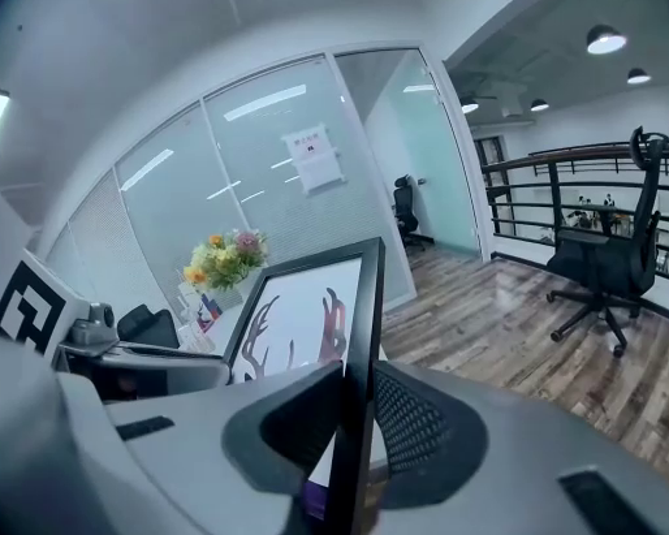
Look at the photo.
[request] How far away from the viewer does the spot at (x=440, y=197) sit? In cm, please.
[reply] 232.6 cm or so.
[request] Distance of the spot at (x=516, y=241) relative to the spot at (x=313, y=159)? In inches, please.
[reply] Best guess: 90.9 in.
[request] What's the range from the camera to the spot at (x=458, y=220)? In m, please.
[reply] Maybe 2.133 m.
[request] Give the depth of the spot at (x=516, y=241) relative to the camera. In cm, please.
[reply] Depth: 167.9 cm.
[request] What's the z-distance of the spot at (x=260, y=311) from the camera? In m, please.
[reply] It's roughly 0.176 m from the lens.
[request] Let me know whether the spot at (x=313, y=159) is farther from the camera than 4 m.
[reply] Nope.
